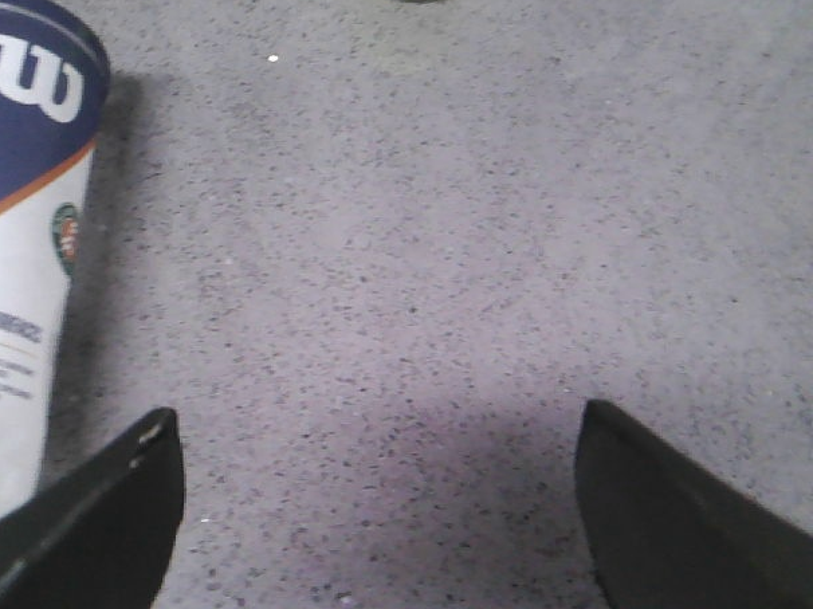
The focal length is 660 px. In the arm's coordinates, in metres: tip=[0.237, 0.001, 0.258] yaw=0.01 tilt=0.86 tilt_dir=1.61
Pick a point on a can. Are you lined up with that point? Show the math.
Can: pixel (30, 66)
Spot straight below the gripper: (408, 551)
Gap right in the image ≈ -0.144 m
Gap up in the image ≈ 0.173 m
Image right, in the arm's axes = (cos(yaw), sin(yaw)) = (cos(0.01), sin(0.01)) = (1.000, 0.010)
Image up, in the arm's axes = (-sin(yaw), cos(yaw)) = (-0.010, 1.000)
Move = gap right · image right + gap up · image up = -0.144 · (1.000, 0.010) + 0.173 · (-0.010, 1.000) = (-0.146, 0.172) m
New position = tip + move = (0.237, 0.001) + (-0.146, 0.172) = (0.091, 0.173) m
Distance to move = √((-0.146)² + 0.172²) = 0.226 m
Lined up (within 0.02 m)? 0.226 ≥ 0.02, so no
